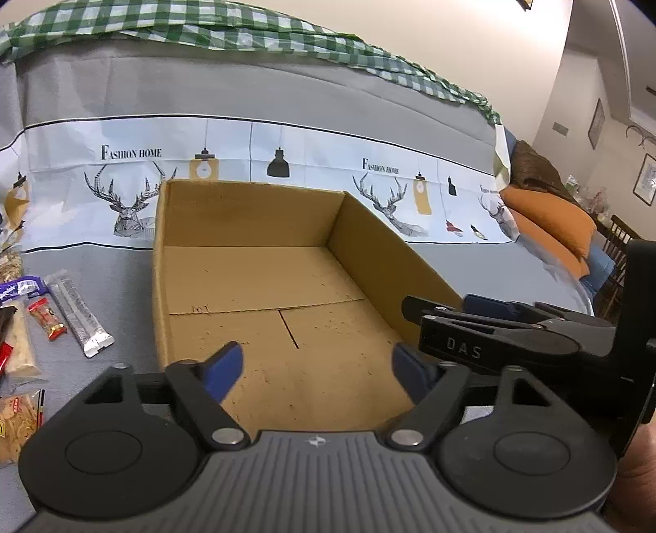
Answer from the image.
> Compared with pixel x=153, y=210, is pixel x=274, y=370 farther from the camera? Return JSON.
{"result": false}
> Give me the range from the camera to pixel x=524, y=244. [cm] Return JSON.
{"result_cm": 100.8}
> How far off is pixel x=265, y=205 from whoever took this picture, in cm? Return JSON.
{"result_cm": 42.6}
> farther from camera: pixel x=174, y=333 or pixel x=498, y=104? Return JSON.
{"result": "pixel x=498, y=104"}
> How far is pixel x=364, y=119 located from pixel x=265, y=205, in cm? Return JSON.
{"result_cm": 47.2}
